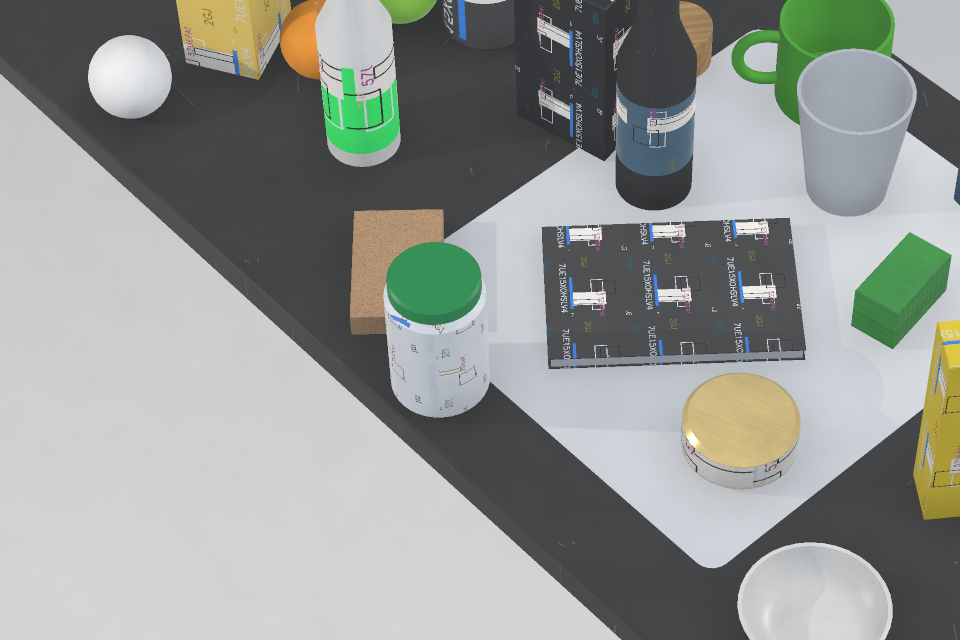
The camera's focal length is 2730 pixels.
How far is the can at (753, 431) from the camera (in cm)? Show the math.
True span ≈ 8.4 cm
Opposite edges: (681, 431), (799, 431)
Span in pixels = 799 - 681 = 118 px
Distance from the camera = focal length * true span / span in pixels = 2730 * 8.4 / 118 = 194.3 cm
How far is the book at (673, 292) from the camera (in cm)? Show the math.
True span ≈ 19.1 cm
Opposite edges: (545, 298), (798, 288)
Span in pixels = sqrt((798 - 545)^2 + (298 - 288)^2) = 253 px
Distance from the camera = focal length * true span / span in pixels = 2730 * 19.1 / 253 = 206.1 cm
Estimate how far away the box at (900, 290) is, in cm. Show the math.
True span ≈ 8.4 cm
Opposite edges: (863, 332), (938, 248)
Span in pixels = sqrt((938 - 863)^2 + (332 - 248)^2) = 113 px
Distance from the camera = focal length * true span / span in pixels = 2730 * 8.4 / 113 = 202.9 cm
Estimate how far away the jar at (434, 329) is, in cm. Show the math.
True span ≈ 7.2 cm
Opposite edges: (386, 331), (487, 327)
Span in pixels = sqrt((487 - 386)^2 + (331 - 327)^2) = 101 px
Distance from the camera = focal length * true span / span in pixels = 2730 * 7.2 / 101 = 194.6 cm
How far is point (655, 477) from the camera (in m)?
1.97
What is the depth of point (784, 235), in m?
2.09
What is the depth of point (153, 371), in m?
3.02
